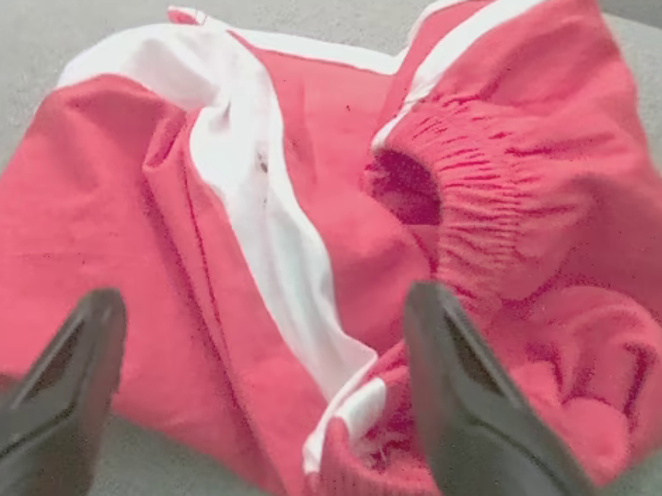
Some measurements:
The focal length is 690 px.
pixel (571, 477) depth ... 7.4 centimetres
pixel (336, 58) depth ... 31.3 centimetres
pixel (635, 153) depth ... 16.8 centimetres
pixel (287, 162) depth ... 19.3 centimetres
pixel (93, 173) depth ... 20.2 centimetres
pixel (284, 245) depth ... 18.5 centimetres
